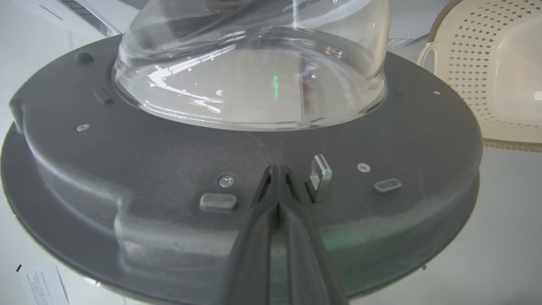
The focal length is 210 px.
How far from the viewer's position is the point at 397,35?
0.461 metres

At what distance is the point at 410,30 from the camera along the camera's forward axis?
1.381 ft

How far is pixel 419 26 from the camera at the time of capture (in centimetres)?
40.2
